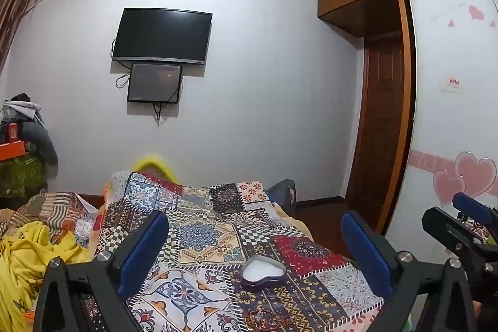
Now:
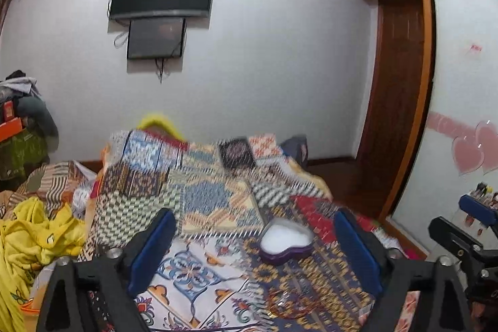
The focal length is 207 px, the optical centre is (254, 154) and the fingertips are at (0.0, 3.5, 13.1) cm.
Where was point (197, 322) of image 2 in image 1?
[189, 329]
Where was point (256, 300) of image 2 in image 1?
[237, 317]
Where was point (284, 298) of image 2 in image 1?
[259, 316]
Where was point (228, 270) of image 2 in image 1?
[215, 294]
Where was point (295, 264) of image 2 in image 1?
[271, 291]
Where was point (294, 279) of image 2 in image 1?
[269, 302]
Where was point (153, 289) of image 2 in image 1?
[154, 303]
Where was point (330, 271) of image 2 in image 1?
[300, 297]
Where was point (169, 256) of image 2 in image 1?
[167, 281]
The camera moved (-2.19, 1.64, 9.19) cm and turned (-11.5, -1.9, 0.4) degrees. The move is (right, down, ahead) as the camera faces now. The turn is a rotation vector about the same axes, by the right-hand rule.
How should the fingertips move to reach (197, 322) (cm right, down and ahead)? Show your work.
Match in image 1: (189, 329)
Lens distortion: too large to triangulate
Depth by eye ≈ 18.6 cm
Right of the camera ≈ -7.1 cm
Down from the camera ≈ 20.8 cm
From the fingertips = (right, down, depth) - fingertips = (-7.1, 20.8, 18.6) - (0.0, 3.5, 13.1) = (-7.1, 17.3, 5.5) cm
Would the fingertips close on that exact spot? no
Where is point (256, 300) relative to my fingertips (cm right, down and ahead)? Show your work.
Match in image 1: (237, 317)
Lens distortion: too large to triangulate
Depth by eye ≈ 24.7 cm
Right of the camera ≈ 0.2 cm
Down from the camera ≈ 21.4 cm
From the fingertips = (right, down, depth) - fingertips = (0.2, 21.4, 24.7) - (0.0, 3.5, 13.1) = (0.2, 17.9, 11.6) cm
Would the fingertips close on that exact spot? no
